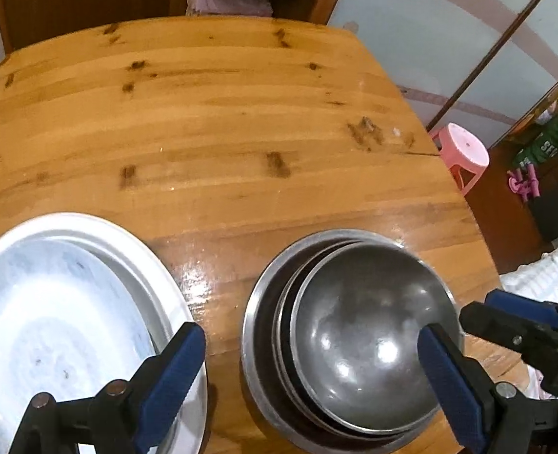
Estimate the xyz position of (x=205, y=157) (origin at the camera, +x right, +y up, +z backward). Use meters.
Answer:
(-0.068, 0.065, -0.268)

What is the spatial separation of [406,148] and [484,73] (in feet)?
3.757

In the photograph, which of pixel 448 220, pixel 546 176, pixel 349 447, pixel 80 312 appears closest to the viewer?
pixel 349 447

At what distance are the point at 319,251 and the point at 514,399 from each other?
137 mm

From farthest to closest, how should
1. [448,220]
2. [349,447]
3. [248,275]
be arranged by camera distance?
1. [448,220]
2. [248,275]
3. [349,447]

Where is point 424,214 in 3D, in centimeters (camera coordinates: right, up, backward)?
(15.8, 1.5, -30.1)

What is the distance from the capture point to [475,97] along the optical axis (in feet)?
3.731

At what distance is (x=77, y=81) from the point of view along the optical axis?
0.929 ft

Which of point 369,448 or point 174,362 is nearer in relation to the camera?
point 174,362

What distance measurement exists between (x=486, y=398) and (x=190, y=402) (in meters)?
0.163

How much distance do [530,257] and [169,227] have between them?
6.536 ft

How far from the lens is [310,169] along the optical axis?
29.0 centimetres

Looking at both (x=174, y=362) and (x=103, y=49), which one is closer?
(x=174, y=362)

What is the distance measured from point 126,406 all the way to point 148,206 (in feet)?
0.627

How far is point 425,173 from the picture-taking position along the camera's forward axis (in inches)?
13.13

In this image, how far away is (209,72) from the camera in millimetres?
330

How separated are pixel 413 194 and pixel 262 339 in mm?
245

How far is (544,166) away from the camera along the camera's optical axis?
4.970 feet

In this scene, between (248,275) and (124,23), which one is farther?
(124,23)

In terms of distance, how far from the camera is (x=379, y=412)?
0.431 ft

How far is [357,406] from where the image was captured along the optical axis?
13.2 centimetres

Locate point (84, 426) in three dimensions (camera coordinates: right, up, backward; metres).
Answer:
(-0.057, -0.054, -0.057)

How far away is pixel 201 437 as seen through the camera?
149 mm
